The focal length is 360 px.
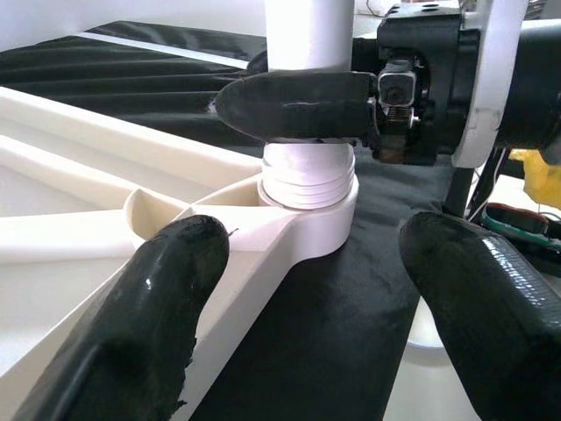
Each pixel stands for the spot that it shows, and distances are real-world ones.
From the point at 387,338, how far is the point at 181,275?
0.15 m

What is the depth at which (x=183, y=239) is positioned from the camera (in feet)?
0.27

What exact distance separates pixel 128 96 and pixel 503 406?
18.90 inches

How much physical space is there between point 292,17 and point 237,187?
102 mm

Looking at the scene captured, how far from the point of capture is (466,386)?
71 millimetres

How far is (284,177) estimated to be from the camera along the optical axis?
18.4cm

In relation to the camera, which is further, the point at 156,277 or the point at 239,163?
the point at 239,163

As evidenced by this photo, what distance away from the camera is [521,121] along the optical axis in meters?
0.11

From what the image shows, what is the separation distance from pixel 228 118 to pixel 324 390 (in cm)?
13.3

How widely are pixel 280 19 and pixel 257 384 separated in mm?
160

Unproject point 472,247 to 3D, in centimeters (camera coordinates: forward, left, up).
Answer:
(7.3, -3.8, -0.8)

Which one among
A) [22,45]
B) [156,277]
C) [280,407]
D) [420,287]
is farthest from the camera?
[22,45]

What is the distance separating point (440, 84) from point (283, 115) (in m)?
0.05

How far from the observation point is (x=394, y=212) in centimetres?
26.0

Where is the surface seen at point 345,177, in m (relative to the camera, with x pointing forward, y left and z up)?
(0.193, -0.033, 0.017)

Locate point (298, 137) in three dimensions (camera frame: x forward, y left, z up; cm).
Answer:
(13.4, -0.5, 2.7)

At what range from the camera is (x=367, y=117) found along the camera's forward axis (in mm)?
120

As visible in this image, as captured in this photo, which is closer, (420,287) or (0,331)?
(420,287)

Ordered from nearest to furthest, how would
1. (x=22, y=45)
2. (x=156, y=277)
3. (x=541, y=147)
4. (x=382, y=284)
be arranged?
1. (x=156, y=277)
2. (x=541, y=147)
3. (x=382, y=284)
4. (x=22, y=45)

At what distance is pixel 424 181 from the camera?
28.6 centimetres

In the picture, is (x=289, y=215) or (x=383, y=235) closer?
(x=289, y=215)

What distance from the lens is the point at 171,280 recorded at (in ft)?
0.23

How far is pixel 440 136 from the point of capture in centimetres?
12.3
